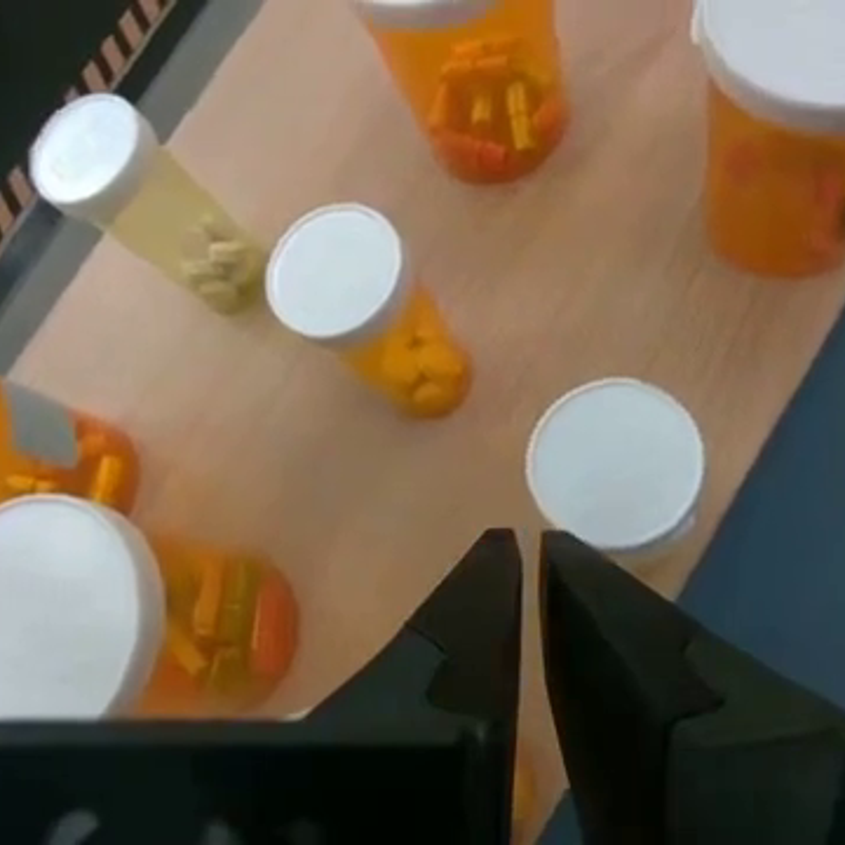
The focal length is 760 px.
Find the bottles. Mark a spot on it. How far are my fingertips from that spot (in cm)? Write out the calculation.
Where the fingertips would meet: pixel (530, 562), depth ≈ 11.0 cm
Bottles: pixel (606, 461), depth ≈ 12.1 cm
Forward = object depth - fingertip depth = 12.1 - 11.0 = 1.1 cm
Right of the fingertips ≈ 1.3 cm
Down from the fingertips ≈ -1.4 cm
Total distance = √(forward² + right² + down²) = √(1.1² + 1.3² + (-1.4)²) = 2.2 cm
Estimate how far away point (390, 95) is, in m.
0.218
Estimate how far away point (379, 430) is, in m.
0.193
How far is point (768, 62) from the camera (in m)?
0.120
